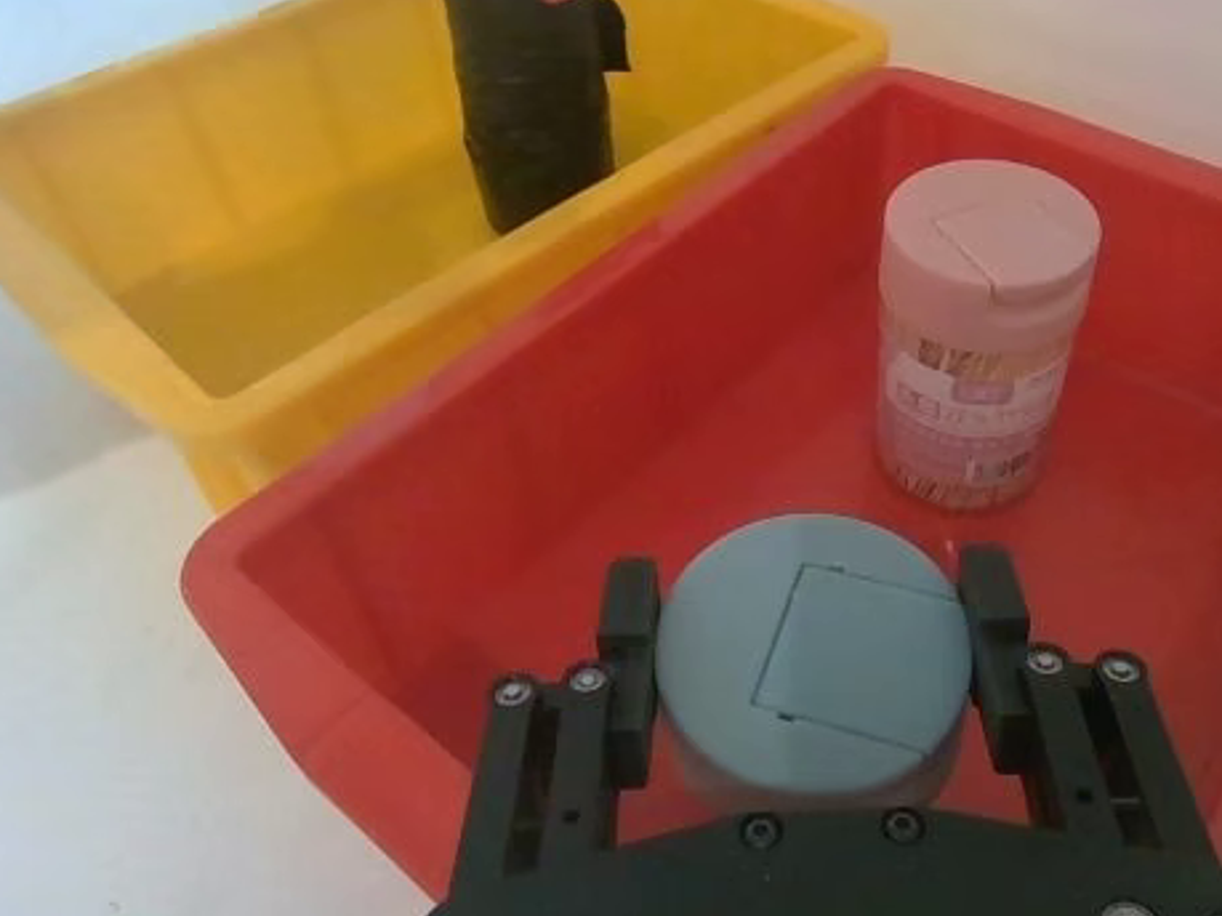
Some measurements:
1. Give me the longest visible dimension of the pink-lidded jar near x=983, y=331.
89 mm
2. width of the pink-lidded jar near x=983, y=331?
46 mm
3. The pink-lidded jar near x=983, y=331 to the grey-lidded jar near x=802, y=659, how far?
100 mm
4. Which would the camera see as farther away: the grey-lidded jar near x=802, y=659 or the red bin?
the red bin
